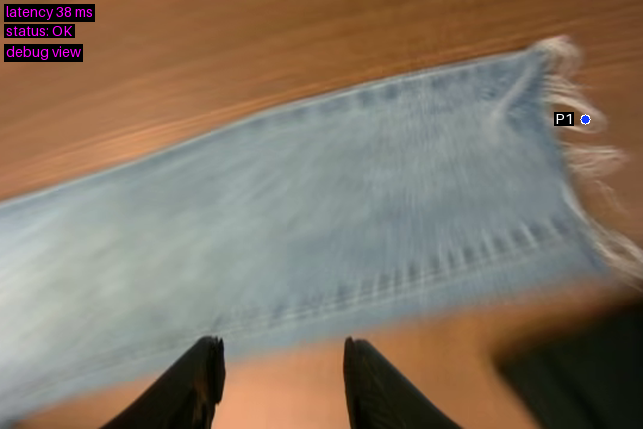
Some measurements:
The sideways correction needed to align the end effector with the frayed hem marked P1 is 16.3 cm right.
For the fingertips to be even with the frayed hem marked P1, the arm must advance 13.9 cm.
